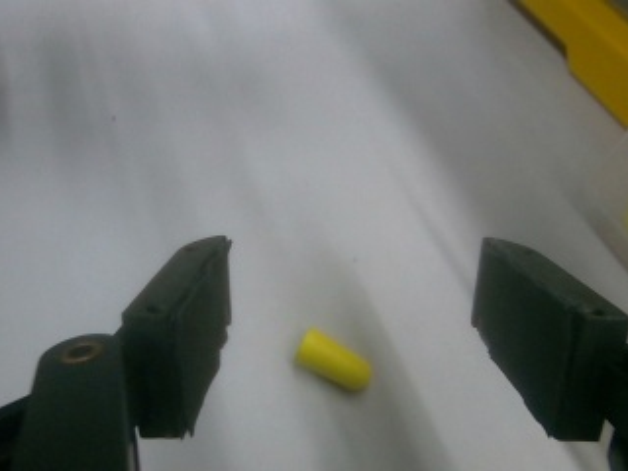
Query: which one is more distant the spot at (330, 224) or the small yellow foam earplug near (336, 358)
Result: The spot at (330, 224).
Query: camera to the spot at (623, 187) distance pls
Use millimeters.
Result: ~153 mm.
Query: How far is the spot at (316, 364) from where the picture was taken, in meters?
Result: ~0.133 m.
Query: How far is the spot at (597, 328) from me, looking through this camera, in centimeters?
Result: ~6.6 cm.
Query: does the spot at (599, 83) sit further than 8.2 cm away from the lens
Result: Yes.
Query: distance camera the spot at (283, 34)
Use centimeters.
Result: ~21.9 cm.
